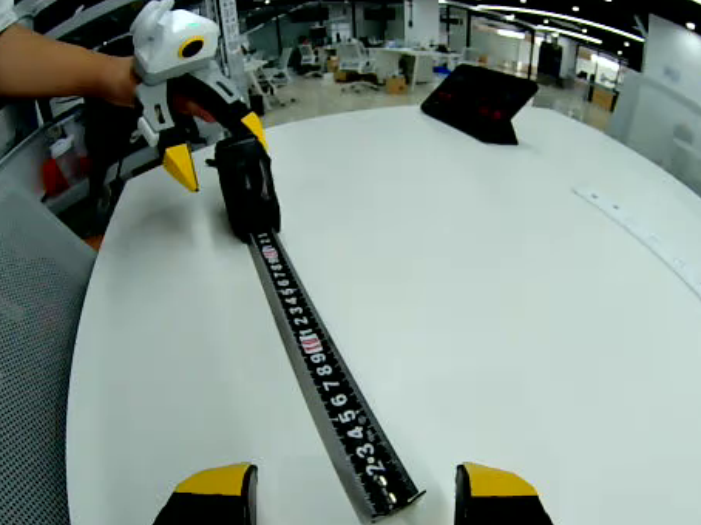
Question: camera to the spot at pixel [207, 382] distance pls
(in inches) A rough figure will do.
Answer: 7 inches

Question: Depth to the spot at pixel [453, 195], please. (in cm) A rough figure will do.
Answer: 33 centimeters

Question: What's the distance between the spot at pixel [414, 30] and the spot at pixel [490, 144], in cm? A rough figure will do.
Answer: 562 centimeters

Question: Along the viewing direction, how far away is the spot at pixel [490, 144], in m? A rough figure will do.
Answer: 0.46 meters

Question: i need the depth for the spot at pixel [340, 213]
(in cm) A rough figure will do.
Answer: 31 centimeters

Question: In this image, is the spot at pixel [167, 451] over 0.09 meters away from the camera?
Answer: yes

